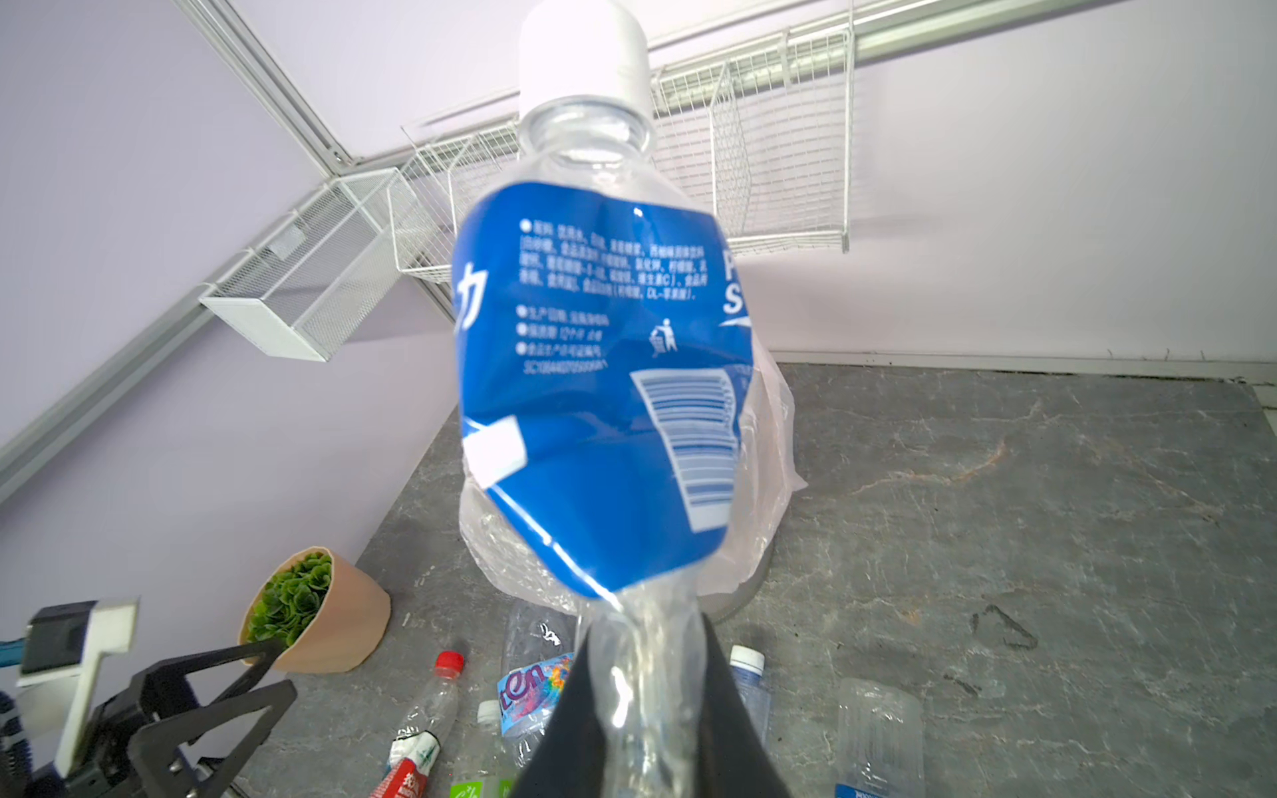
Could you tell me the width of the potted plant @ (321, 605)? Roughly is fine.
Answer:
~160 mm
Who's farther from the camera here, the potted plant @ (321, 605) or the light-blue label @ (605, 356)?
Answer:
the potted plant
